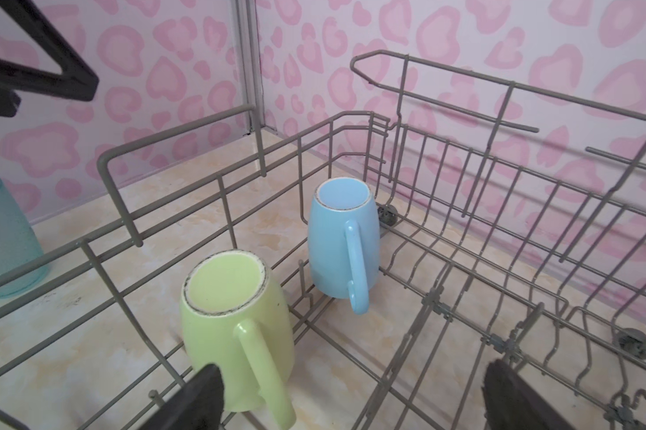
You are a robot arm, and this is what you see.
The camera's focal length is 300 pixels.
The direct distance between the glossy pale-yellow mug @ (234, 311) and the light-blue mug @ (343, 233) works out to 4.6 in.
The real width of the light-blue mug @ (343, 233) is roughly 2.9 in.
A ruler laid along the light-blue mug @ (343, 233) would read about 4.8 in.
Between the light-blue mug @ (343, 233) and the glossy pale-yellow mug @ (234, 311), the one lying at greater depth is the light-blue mug.
